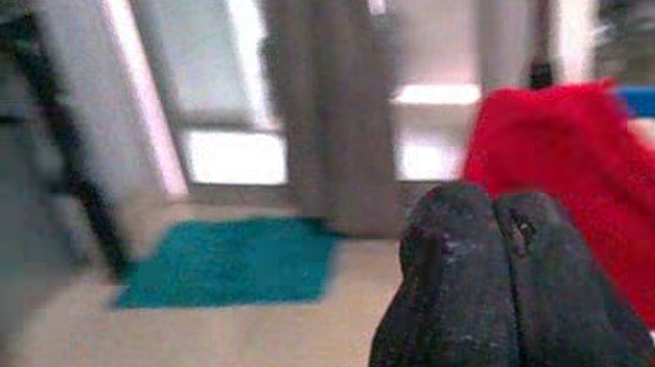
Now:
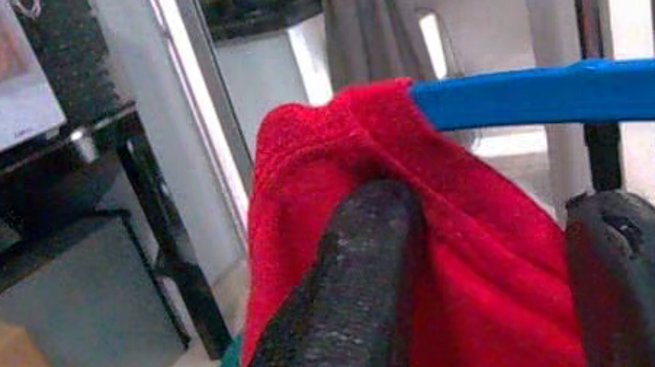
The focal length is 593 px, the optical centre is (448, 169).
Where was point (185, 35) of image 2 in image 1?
out of view
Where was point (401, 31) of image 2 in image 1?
out of view
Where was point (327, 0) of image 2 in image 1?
out of view
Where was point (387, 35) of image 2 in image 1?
out of view
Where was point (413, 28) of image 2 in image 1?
out of view
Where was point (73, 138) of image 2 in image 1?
out of view
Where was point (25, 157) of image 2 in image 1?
out of view
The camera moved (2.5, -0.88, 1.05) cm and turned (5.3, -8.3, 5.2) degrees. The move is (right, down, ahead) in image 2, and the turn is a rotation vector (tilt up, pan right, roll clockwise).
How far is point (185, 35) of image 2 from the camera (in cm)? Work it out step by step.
Match in image 1: out of view, so can't triangulate
Depth by eye ≈ 146.0 cm
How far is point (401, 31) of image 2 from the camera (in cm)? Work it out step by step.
Match in image 1: out of view, so can't triangulate
Depth by eye ≈ 116.9 cm
